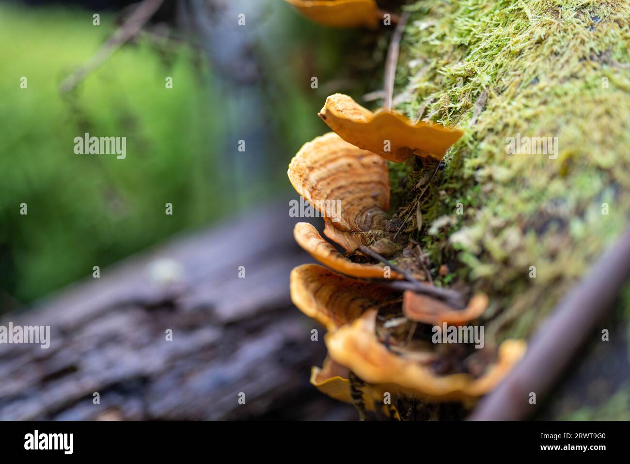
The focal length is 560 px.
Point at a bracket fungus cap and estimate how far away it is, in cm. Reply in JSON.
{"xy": [407, 370], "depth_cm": 13.3}
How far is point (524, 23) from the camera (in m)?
0.198
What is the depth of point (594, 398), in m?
0.143
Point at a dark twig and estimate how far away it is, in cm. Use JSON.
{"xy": [416, 284], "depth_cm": 16.3}
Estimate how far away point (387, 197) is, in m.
0.212
